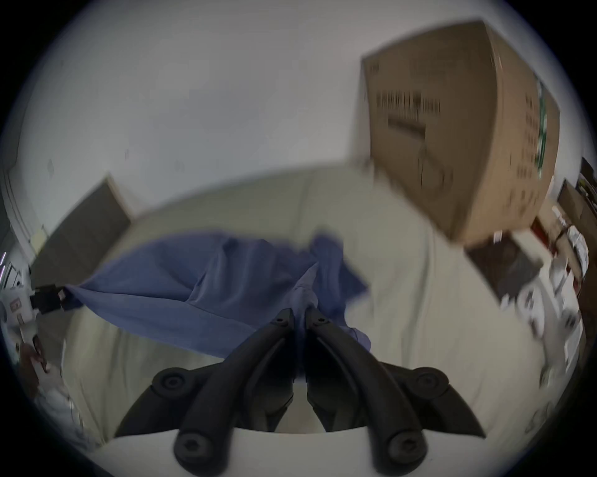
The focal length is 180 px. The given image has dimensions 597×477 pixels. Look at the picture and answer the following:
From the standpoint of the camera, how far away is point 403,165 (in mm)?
468

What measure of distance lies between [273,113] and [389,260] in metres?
0.703

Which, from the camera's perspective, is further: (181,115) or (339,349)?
(181,115)

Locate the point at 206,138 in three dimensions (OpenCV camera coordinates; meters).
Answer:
(-0.424, -0.465, 0.656)

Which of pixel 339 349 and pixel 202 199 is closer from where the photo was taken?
pixel 339 349

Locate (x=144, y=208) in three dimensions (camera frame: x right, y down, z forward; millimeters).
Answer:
(-857, -167, 727)

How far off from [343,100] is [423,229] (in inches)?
24.51

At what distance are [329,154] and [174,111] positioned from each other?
752mm

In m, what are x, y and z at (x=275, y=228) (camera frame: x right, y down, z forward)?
(-0.051, -0.023, 0.380)

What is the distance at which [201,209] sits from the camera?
52.1 cm

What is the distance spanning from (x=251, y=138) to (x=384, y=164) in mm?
566

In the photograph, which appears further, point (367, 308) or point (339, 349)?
point (367, 308)

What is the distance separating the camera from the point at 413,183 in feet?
1.405

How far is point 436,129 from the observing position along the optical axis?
266 millimetres

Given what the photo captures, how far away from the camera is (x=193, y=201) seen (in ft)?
1.938

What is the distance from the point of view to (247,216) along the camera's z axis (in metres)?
0.434

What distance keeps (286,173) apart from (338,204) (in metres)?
0.277

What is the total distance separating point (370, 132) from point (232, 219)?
0.703 m

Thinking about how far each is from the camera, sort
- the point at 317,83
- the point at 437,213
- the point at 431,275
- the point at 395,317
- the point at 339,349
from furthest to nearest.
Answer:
the point at 317,83
the point at 437,213
the point at 431,275
the point at 395,317
the point at 339,349

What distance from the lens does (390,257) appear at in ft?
0.909

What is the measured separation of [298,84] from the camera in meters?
0.526

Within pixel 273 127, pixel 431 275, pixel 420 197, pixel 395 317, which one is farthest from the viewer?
pixel 273 127

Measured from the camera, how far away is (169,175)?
0.759 metres
